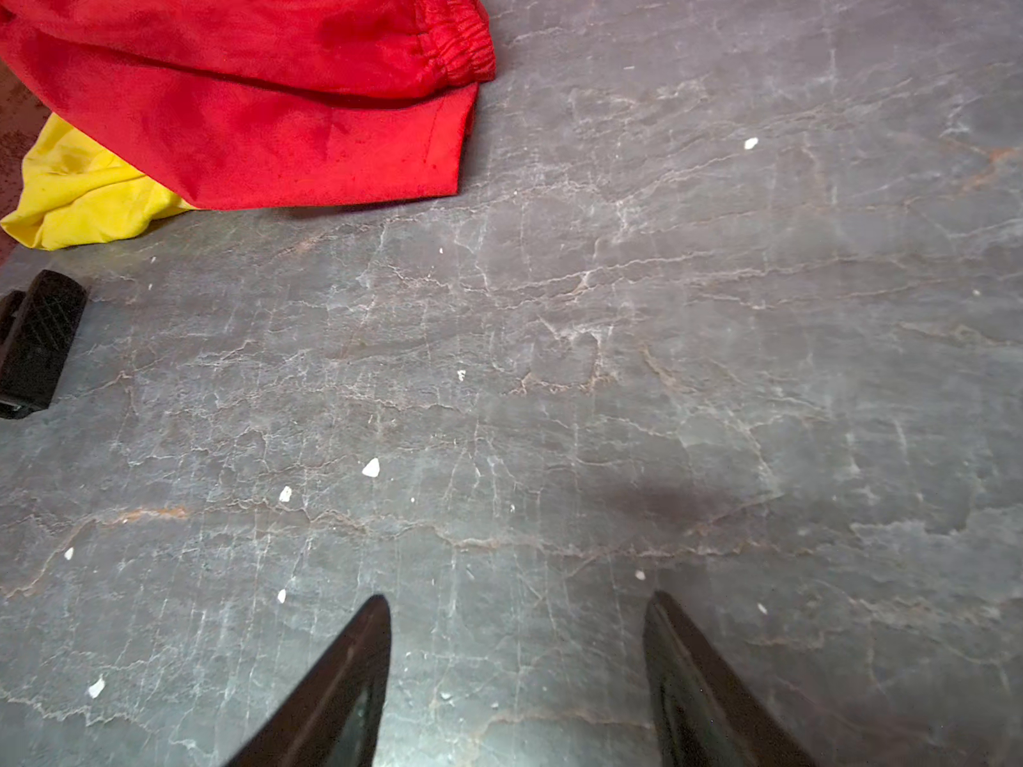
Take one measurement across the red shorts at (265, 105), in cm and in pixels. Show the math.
True size ≈ 25.5 cm
Edges: (46, 105), (473, 105)
Size in pixels = 473 - 46 = 427 px
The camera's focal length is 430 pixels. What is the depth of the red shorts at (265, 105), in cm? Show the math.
Distance from the camera = focal length * true size / size in pixels = 430 * 25.5 / 427 = 25.7 cm
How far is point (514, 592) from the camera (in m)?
0.164
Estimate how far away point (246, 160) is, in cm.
28.3
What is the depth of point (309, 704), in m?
0.065
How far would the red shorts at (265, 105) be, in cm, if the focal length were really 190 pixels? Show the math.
Distance from the camera = focal length * true size / size in pixels = 190 * 25.5 / 427 = 11.3 cm
